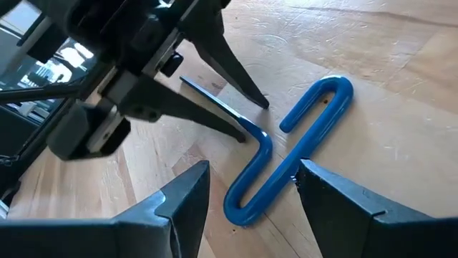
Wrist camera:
Distance from the claw tips to the blue hex key is estimated at 3.1cm.
